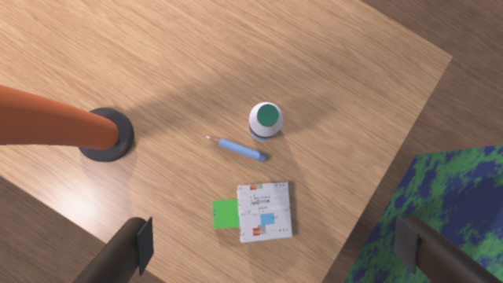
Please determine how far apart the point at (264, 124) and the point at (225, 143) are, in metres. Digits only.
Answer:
0.121
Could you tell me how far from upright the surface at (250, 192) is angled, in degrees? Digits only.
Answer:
79
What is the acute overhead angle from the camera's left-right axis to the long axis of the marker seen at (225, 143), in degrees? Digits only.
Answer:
20
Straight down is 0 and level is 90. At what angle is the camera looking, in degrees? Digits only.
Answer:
6
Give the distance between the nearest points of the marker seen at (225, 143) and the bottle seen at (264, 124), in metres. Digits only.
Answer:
0.019
